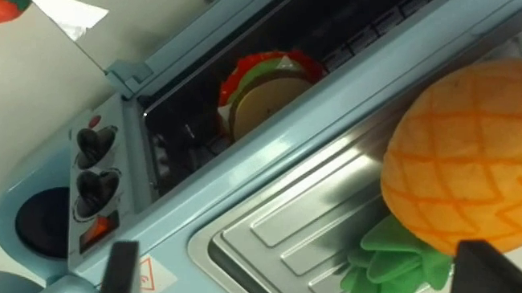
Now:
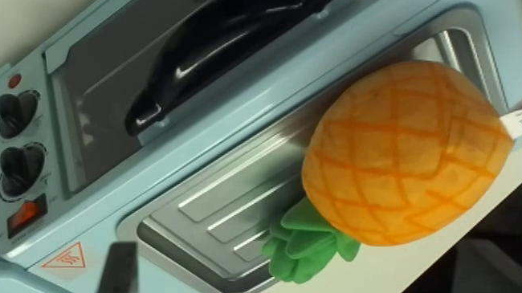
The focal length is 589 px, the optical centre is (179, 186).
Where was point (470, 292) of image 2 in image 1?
on the gripper
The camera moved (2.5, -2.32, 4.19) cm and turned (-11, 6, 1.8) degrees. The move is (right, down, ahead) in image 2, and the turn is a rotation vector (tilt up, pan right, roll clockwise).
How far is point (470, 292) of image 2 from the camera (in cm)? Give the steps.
Match in image 1: it moves with the camera, so can't triangulate
Estimated depth ~ 15.2 cm
